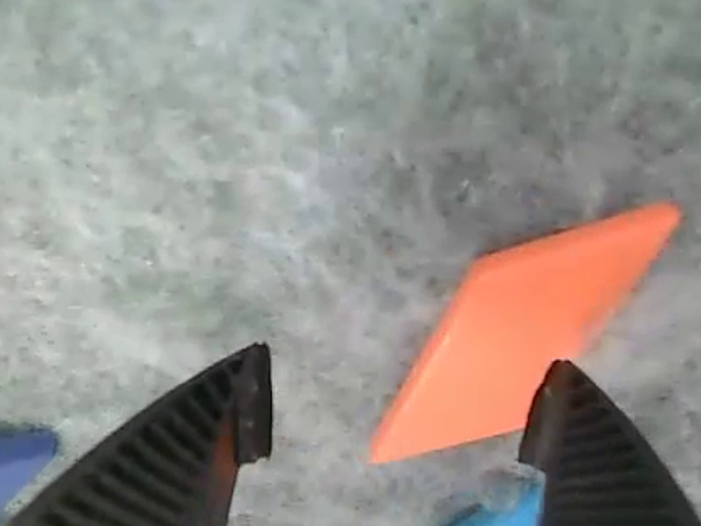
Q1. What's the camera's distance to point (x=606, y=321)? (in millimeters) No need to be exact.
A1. 149mm

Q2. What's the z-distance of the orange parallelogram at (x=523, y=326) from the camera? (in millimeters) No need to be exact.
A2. 144mm

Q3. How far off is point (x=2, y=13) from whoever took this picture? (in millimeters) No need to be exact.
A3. 122mm

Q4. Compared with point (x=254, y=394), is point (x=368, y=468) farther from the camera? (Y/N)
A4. Y

